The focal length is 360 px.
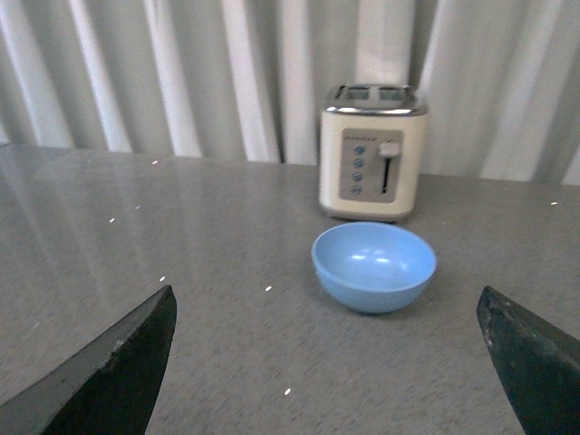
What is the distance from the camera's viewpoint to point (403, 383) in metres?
0.322

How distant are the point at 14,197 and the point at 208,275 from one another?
0.521 m

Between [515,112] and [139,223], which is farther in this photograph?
[515,112]

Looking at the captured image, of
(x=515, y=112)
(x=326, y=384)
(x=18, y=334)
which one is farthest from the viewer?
(x=515, y=112)

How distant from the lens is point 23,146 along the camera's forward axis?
1.073 meters

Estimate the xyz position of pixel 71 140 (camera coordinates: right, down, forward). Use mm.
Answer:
(-598, -224, 980)

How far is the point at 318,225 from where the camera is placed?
59.1cm

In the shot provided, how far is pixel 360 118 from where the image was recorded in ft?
1.639

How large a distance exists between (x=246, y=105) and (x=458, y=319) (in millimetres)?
614

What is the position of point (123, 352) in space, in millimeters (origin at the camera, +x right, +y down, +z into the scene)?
(-34, 26, 73)

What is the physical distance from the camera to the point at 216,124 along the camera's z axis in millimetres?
867

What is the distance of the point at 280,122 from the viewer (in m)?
0.827

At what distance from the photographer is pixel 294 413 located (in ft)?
0.977

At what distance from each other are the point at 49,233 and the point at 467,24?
79.2 cm

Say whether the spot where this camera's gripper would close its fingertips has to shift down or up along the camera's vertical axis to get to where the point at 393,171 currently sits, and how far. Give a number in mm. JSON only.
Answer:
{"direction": "up", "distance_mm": 95}

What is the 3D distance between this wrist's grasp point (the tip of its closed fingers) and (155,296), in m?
0.044

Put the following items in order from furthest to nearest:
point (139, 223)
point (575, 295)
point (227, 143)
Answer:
point (227, 143)
point (139, 223)
point (575, 295)

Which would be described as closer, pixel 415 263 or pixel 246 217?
pixel 415 263

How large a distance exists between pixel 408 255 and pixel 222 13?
0.608m

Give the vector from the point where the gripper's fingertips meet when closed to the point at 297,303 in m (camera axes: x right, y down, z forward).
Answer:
(0.000, 0.072, 0.321)

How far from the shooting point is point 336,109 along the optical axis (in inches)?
19.96

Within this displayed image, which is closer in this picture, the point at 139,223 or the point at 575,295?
the point at 575,295

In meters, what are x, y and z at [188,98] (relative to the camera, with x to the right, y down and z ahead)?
(-0.233, -0.288, 0.833)

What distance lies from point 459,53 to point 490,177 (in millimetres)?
259

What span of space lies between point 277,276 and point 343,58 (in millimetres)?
478

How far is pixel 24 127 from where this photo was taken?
3.312 feet

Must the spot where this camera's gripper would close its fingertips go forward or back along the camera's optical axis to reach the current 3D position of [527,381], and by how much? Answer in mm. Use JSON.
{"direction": "back", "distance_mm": 21}
